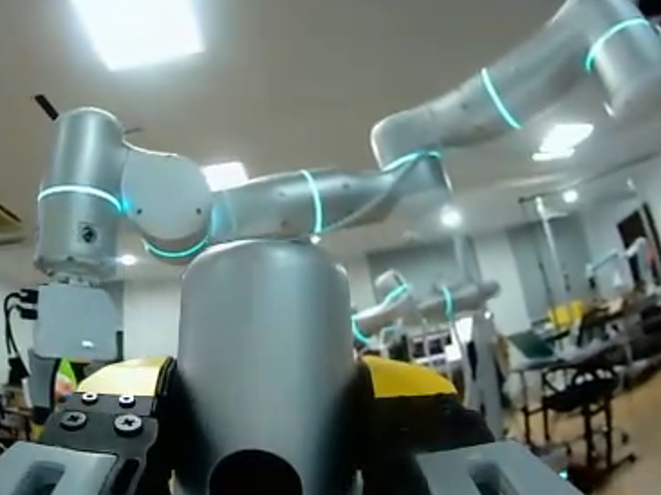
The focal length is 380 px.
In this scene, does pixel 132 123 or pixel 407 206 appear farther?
pixel 132 123

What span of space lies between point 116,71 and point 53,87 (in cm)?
45.9

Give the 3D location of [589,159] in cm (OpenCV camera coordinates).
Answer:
(340.6, -96.8, 403.3)

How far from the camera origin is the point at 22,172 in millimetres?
2392

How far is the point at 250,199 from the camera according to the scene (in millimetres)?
501

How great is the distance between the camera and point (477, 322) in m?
1.931

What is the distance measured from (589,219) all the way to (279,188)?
597.0cm

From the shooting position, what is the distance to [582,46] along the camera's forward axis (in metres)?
0.369

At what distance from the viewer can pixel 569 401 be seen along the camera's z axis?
183.6cm

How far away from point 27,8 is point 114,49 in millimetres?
574

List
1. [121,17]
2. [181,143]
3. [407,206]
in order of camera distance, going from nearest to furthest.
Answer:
[407,206]
[121,17]
[181,143]

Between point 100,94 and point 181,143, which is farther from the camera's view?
point 181,143

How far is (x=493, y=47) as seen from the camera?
220.2 centimetres

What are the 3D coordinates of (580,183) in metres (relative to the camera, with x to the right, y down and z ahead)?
(3.492, -0.730, 4.415)

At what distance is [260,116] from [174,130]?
63.3cm

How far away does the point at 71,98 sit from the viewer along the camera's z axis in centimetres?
187.9

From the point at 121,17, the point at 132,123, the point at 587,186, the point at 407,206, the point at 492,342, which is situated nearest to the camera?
the point at 407,206

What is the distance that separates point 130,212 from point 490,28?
2.491m

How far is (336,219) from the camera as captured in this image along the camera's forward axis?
0.549m

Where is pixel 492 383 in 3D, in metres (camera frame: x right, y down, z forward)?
(0.876, 0.742, 1.833)

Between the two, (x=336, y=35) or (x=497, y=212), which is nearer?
(x=336, y=35)

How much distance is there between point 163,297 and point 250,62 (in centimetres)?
393.7

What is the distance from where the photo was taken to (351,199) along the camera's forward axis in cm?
54.5
